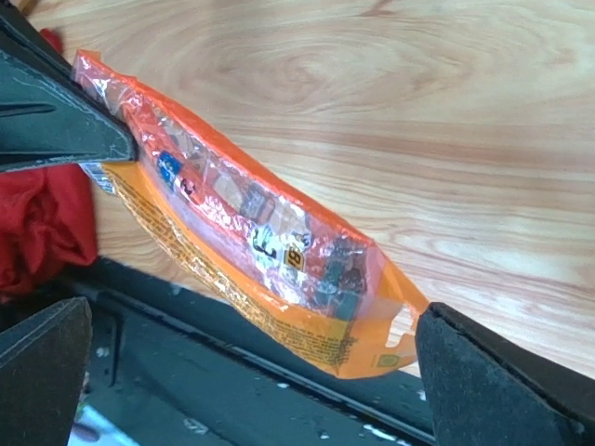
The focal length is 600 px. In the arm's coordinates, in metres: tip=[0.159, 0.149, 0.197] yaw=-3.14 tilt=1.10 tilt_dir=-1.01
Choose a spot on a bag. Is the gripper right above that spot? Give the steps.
Bag: at (302, 274)
Spot straight below the gripper: (368, 289)
Gap right in the image ≈ -0.019 m
Gap up in the image ≈ 0.004 m
Image right, in the arm's axes = (cos(yaw), sin(yaw)) = (cos(-3.14), sin(-3.14)) = (-1.000, -0.002)
Image up, in the arm's axes = (-sin(yaw), cos(yaw)) = (0.002, -1.000)
Move = gap right * image right + gap up * image up = -0.019 * (-1.000, -0.002) + 0.004 * (0.002, -1.000) = (0.019, -0.004) m
Goal = tip + move = (0.159, 0.149) + (0.019, -0.004) = (0.178, 0.145) m
Distance to move = sqrt(0.019^2 + (-0.004)^2) = 0.019 m
Lined up (within 0.02 m)? 0.019 < 0.02, so yes
